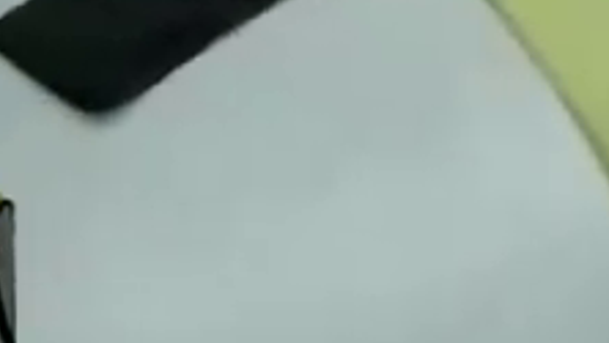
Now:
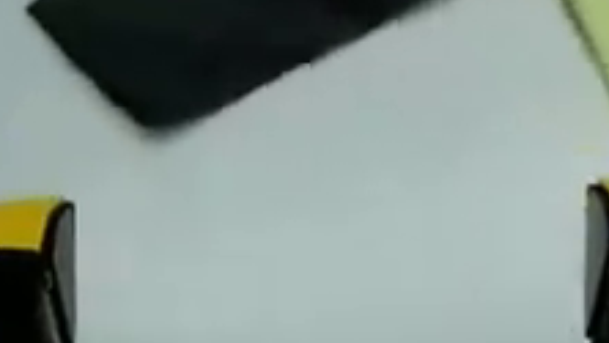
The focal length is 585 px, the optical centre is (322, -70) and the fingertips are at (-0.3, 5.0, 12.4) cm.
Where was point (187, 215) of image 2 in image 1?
[134, 179]
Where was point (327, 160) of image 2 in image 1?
[248, 116]
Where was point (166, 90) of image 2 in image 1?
[104, 81]
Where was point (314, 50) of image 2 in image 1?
[224, 29]
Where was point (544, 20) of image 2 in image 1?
out of view
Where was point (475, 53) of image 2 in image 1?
[375, 10]
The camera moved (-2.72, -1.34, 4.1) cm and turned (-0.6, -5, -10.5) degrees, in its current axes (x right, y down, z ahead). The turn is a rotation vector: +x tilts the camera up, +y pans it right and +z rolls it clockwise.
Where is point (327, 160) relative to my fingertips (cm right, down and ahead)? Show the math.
Same point in image 1: (248, 116)
Lens distortion: too large to triangulate
Depth: about 20.5 cm
Right of the camera: about 0.2 cm
Down from the camera: about 8.5 cm
From the fingertips = (right, down, depth) - fingertips = (0.2, 8.5, 20.5) - (-0.3, 5.0, 12.4) = (0.5, 3.5, 8.1) cm
If I closed now, would that point be between the fingertips? no
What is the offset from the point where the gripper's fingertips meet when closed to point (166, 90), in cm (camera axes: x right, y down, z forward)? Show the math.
Same point in image 1: (104, 81)
Lens distortion: significant, but it mostly cancels in the depth
Without the rotation = (104, 81) rotated by (0.6, 5, 10.5) degrees = (138, 34)
Shift in y = 34 - 90 = -56 px
Pixels from centre = 34 - (-70) = 104 px
Depth = (focal length * move down - pixels from centre * move ahead) / shift = (585 * (-1.34) - 104 * 4.1) / (-56) = (-783.9 - 426.4) / (-56) = -1210.3 / (-56) = 21.6 cm
Right of the camera: about -6.0 cm
Down from the camera: about 6.2 cm
From the fingertips = (right, down, depth) - fingertips = (-6.0, 6.2, 21.6) - (-0.3, 5.0, 12.4) = (-5.7, 1.2, 9.2) cm
If I closed now, would that point be between the fingertips? no
